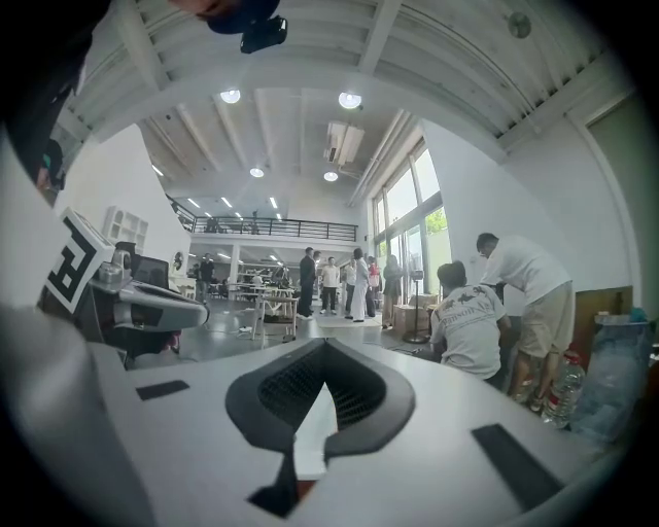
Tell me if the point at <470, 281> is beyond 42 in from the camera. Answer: Yes
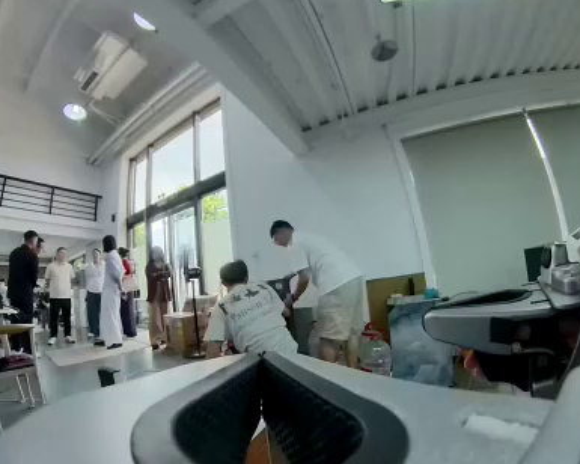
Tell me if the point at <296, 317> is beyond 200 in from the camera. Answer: No
